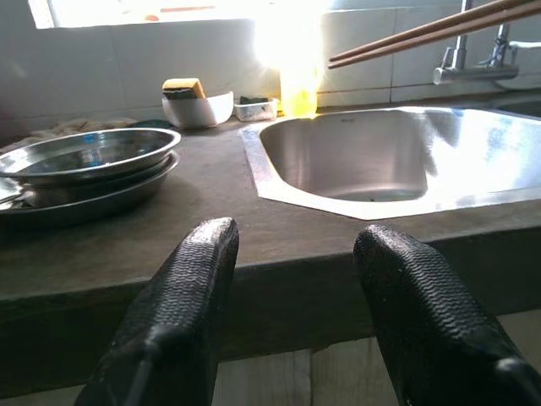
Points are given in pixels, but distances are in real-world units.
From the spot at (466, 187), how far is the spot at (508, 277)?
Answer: about 18.7 inches
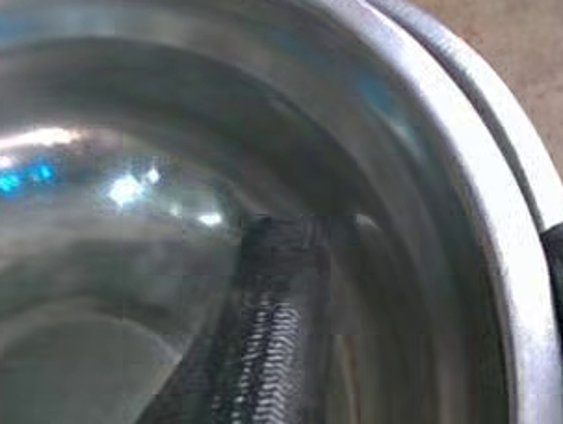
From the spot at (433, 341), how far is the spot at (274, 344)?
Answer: about 1.7 inches
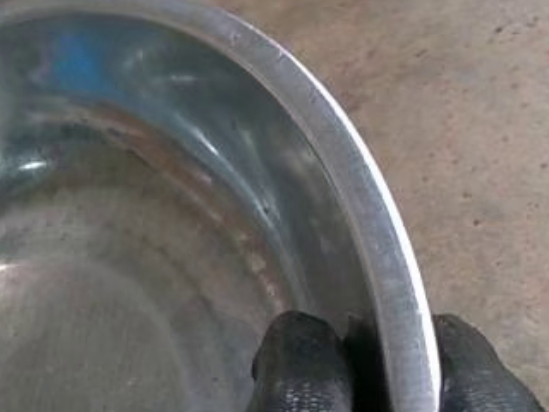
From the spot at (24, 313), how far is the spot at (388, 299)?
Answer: about 3.9 inches
